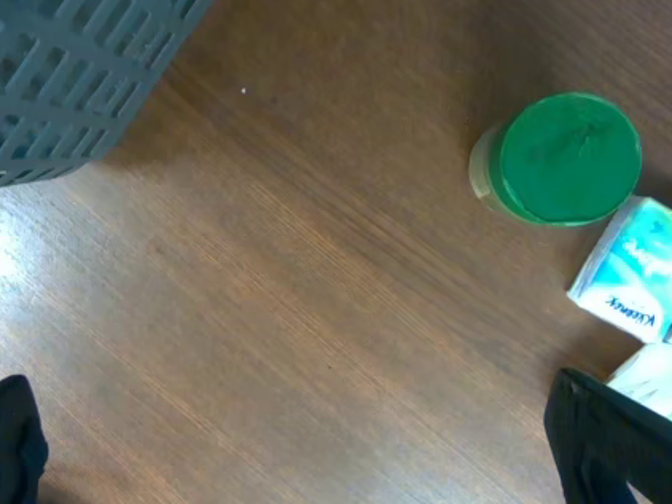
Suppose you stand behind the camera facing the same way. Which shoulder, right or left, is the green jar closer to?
Right
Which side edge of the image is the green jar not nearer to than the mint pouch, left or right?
Right
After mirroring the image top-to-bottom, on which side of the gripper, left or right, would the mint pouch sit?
Right
